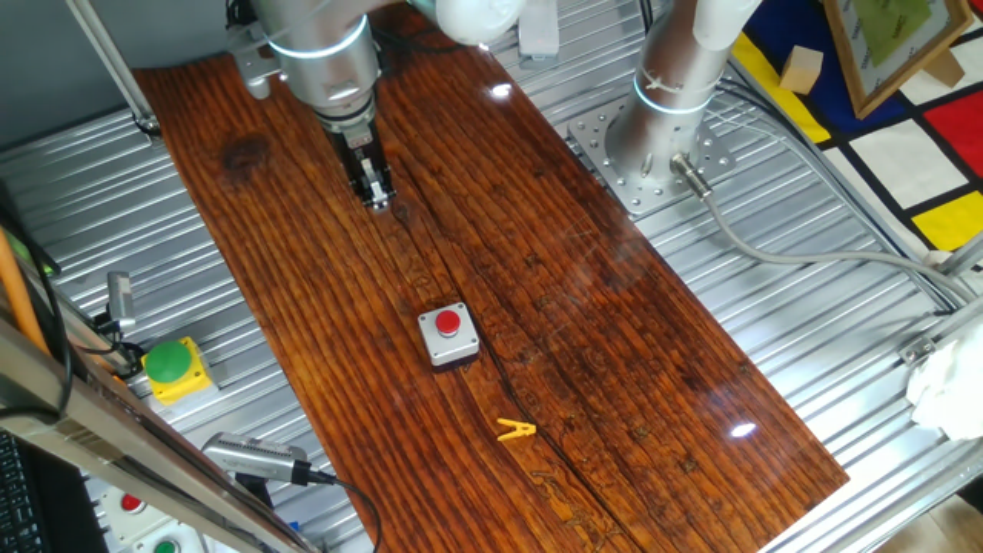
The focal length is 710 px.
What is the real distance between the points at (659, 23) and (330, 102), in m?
0.52
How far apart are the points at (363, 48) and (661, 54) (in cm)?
48.5
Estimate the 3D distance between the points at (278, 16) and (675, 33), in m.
0.56
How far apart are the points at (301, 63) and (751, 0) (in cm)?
58.1
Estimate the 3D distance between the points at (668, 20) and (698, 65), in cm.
7.5
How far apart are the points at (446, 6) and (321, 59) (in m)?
0.15
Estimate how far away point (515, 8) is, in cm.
62.9
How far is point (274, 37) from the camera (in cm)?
66.0
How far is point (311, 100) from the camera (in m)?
0.73
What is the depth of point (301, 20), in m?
0.63
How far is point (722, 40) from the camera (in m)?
0.96
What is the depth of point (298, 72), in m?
0.70
